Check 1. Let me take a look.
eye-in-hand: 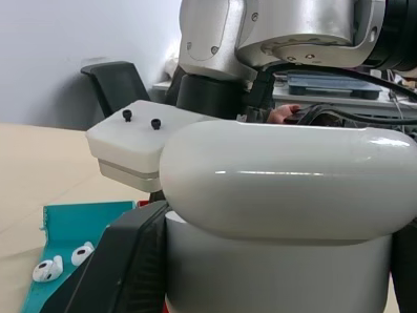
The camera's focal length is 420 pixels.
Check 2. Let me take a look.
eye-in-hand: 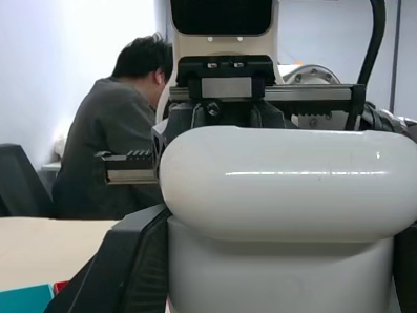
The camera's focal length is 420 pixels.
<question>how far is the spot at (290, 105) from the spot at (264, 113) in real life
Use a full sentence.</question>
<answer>Measured in 3D, the distance from the spot at (264, 113) to the spot at (290, 105) is 20 mm.</answer>
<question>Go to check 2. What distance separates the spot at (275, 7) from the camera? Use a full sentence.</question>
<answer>Seen from the camera, the spot at (275, 7) lies at a depth of 174 mm.</answer>
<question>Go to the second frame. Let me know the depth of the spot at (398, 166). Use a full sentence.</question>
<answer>The depth of the spot at (398, 166) is 76 mm.</answer>
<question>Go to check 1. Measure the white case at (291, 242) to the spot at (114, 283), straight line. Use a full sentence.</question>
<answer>The direct distance between the white case at (291, 242) and the spot at (114, 283) works out to 34 mm.</answer>
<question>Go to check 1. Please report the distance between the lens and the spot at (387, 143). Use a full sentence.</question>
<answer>From where the picture was taken, the spot at (387, 143) is about 75 mm away.</answer>
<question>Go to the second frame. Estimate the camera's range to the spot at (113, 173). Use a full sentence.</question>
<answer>The picture puts the spot at (113, 173) at a depth of 199 mm.</answer>
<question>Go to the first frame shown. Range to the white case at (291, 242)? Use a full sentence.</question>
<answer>As far as I can tell, the white case at (291, 242) is 78 mm from the camera.</answer>
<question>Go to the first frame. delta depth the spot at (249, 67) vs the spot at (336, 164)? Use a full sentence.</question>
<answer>The offset in depth of the spot at (249, 67) relative to the spot at (336, 164) is 187 mm.</answer>
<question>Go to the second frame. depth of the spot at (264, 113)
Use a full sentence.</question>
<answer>The camera is separated from the spot at (264, 113) by 158 mm.</answer>
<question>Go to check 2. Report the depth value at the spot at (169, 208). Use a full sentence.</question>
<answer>The depth at the spot at (169, 208) is 82 mm.</answer>
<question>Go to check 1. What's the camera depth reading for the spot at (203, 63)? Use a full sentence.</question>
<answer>The spot at (203, 63) has a depth from the camera of 251 mm.</answer>
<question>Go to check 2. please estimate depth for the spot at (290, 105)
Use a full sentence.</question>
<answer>Looking through the camera, the spot at (290, 105) is about 172 mm away.</answer>
